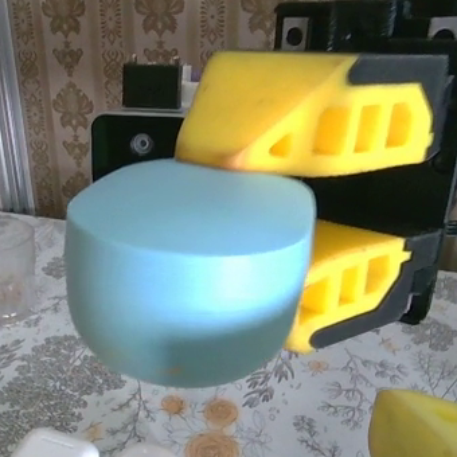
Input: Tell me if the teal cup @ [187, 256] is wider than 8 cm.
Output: No.
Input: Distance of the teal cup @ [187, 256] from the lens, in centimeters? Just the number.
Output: 7.2
